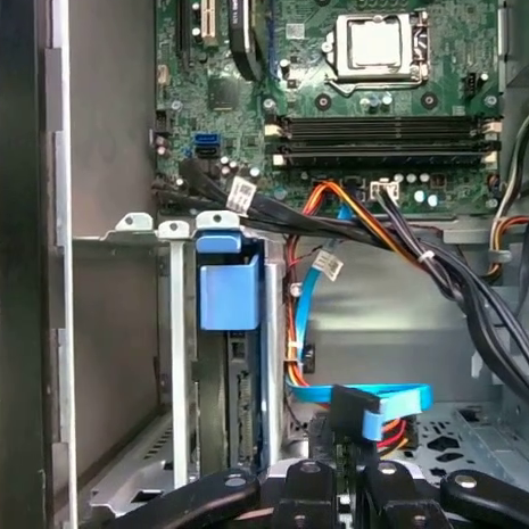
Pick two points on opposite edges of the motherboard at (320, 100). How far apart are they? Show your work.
True size ≈ 24.3 cm
Endpoints: (157, 100), (498, 100)
Size in the image = 498 - 157 = 341 px
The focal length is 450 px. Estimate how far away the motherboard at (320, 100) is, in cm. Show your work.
Distance = focal length · true size / size in the image = 450 · 24.3 / 341 = 32.1 cm
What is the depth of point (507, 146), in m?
0.324
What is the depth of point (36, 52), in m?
0.166
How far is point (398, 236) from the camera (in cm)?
27.3
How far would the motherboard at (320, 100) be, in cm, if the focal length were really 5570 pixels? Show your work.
Distance = focal length · true size / size in the image = 5570 · 24.3 / 341 = 396.9 cm
